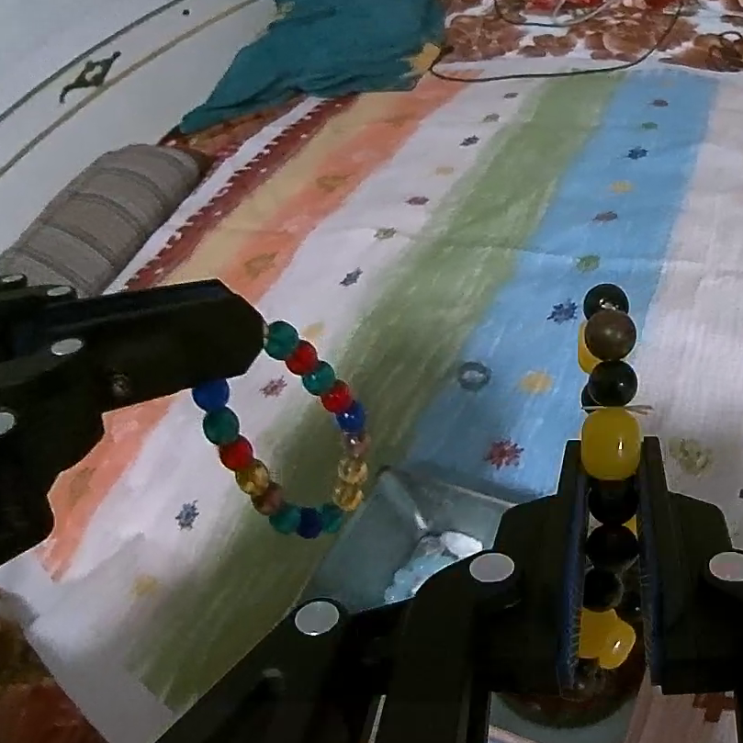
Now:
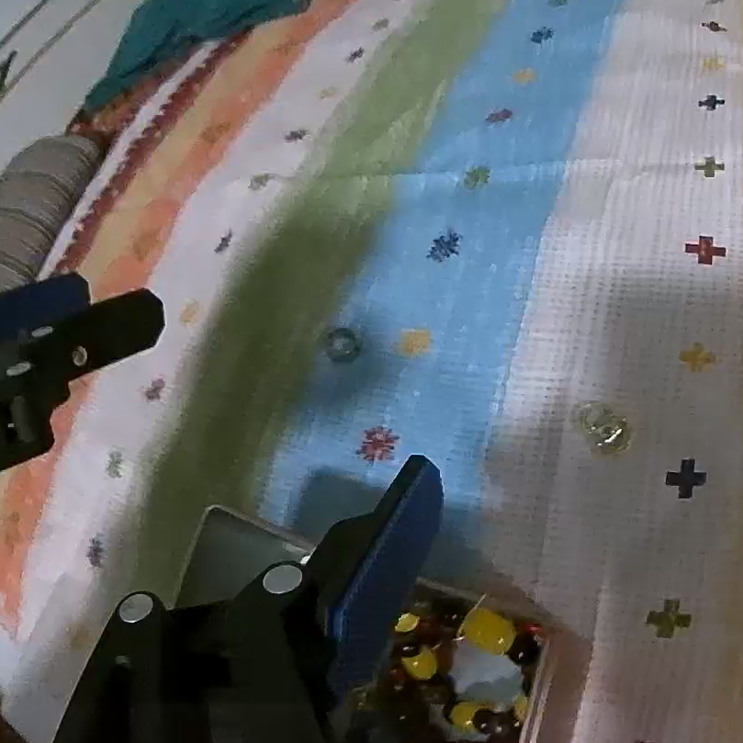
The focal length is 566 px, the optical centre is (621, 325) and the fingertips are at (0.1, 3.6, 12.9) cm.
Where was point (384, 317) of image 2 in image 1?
[509, 360]
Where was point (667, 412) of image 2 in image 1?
[740, 448]
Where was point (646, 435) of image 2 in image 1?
[724, 462]
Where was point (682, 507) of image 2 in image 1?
out of view
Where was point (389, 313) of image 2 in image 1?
[514, 357]
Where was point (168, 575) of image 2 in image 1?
[281, 544]
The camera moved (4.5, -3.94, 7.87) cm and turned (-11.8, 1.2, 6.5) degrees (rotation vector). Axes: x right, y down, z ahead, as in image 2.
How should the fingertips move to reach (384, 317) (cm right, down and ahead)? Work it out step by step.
Match in image 1: (509, 360)
Lens distortion: too large to triangulate
Estimated depth: about 28.3 cm
Right of the camera: about -12.6 cm
Down from the camera: about -0.4 cm
From the fingertips = (right, down, depth) - fingertips = (-12.6, -0.4, 28.3) - (0.1, 3.6, 12.9) = (-12.7, -4.0, 15.4) cm
Is that point where the fingertips would close? no
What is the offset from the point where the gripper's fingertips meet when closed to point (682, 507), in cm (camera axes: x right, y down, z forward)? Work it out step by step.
Match in image 1: out of view, so can't triangulate
Estimated depth: about 21.3 cm
Right of the camera: about 2.4 cm
Down from the camera: about 7.2 cm
From the fingertips = (right, down, depth) - fingertips = (2.4, 7.2, 21.3) - (0.1, 3.6, 12.9) = (2.3, 3.6, 8.4) cm
Is that point where the fingertips would close? no
